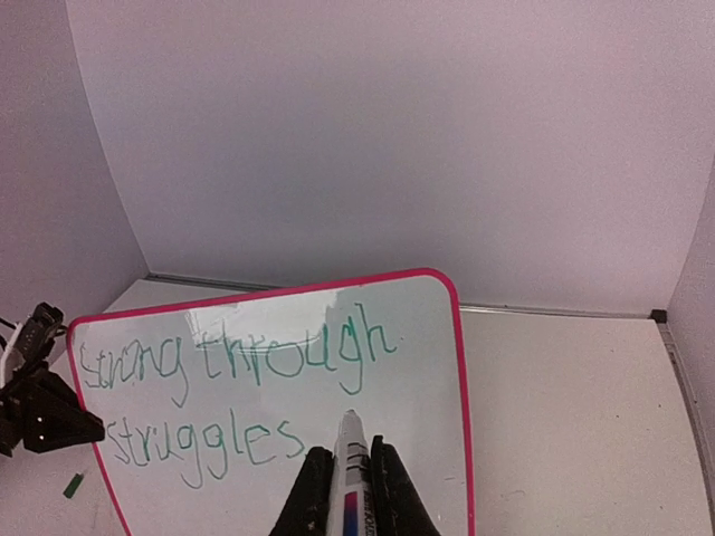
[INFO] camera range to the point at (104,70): 62.8 cm.
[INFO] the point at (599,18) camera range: 33.9 cm.
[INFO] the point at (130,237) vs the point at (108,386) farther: The point at (130,237).
